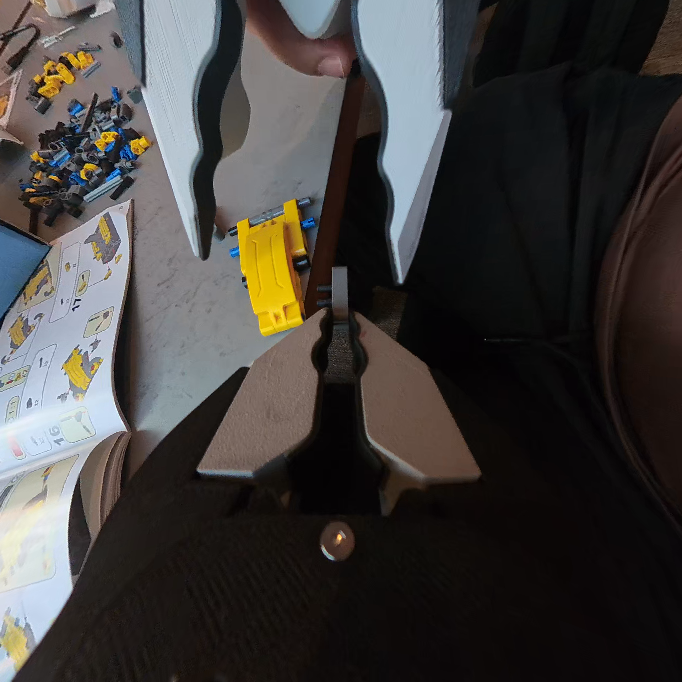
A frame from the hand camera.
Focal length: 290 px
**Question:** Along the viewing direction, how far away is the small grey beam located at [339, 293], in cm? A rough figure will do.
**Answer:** 14 cm.

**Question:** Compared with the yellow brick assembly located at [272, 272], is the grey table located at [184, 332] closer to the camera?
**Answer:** No.

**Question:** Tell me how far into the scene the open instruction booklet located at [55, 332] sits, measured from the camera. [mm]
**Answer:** 198 mm.

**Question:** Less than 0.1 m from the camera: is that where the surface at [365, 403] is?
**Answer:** Yes.

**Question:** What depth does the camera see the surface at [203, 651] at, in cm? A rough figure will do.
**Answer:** 4 cm.

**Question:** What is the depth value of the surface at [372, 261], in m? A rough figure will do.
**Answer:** 0.32 m.

